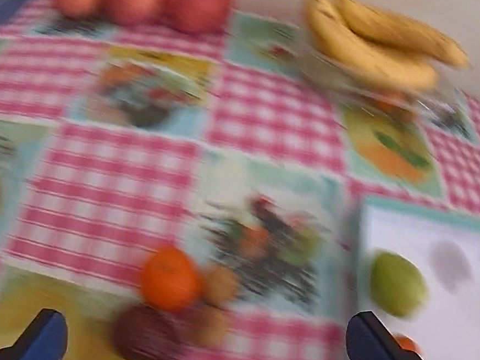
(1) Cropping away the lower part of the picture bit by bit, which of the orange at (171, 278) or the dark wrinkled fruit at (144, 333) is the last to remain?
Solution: the orange
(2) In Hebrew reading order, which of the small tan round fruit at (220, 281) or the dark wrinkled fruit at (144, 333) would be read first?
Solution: the small tan round fruit
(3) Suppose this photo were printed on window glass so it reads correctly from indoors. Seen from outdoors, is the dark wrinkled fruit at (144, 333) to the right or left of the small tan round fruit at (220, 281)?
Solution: right
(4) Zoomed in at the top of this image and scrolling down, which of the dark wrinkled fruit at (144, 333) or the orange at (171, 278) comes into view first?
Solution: the orange
